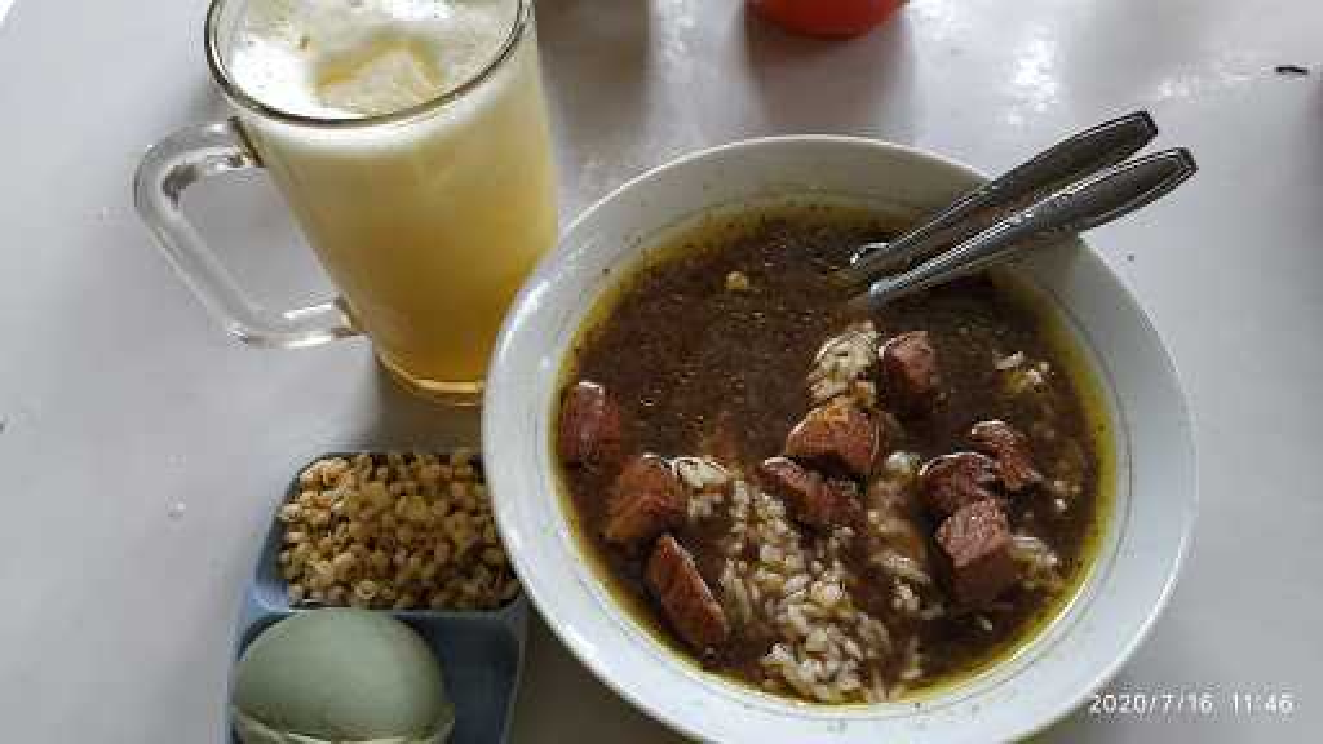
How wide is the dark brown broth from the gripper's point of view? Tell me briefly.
Just about 155 mm.
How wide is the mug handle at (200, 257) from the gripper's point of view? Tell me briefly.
Just about 37 mm.
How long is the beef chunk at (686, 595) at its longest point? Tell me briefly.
It's 32 mm long.
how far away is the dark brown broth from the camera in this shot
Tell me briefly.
Somewhere near 499 mm.
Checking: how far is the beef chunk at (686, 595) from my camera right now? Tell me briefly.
Depth: 455 mm.
